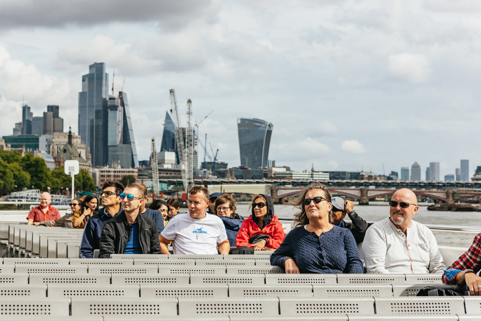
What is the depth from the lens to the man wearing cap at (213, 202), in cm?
909.4
